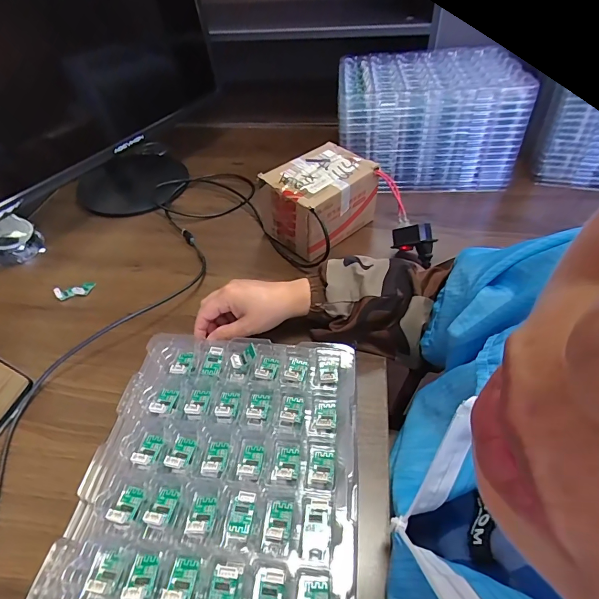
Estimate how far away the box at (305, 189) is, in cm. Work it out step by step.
Edges: (261, 219), (378, 165)
Real size ≈ 19.1 cm
Size in pixels = √((378 − 261)² + (219 − 165)²) = 129 px
Focal length ≈ 380 px
Depth = focal length × real size / size in pixels = 380 × 19.1 / 129 = 56.3 cm
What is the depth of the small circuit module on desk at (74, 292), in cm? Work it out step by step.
Edges: (53, 293), (95, 286)
Real size ≈ 5.9 cm
Size in pixels = √((95 − 53)² + (293 − 286)²) = 43 px
Depth = focal length × real size / size in pixels = 380 × 5.9 / 43 = 52.1 cm
